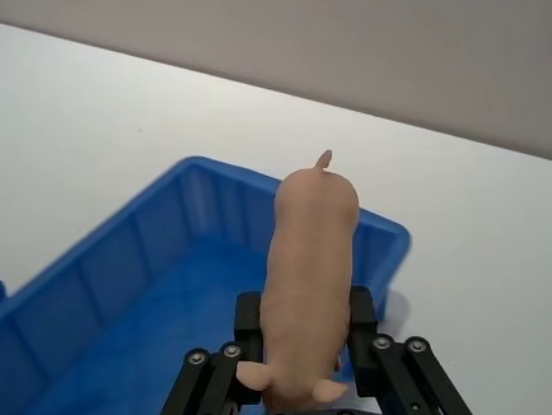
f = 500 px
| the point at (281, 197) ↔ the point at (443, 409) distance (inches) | 3 |
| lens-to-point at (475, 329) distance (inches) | 13 |
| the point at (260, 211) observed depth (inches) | 14 |
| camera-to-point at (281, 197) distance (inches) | 7 |
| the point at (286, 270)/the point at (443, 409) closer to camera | point at (443, 409) |
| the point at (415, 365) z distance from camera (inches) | 6 |
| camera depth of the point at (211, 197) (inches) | 15 |
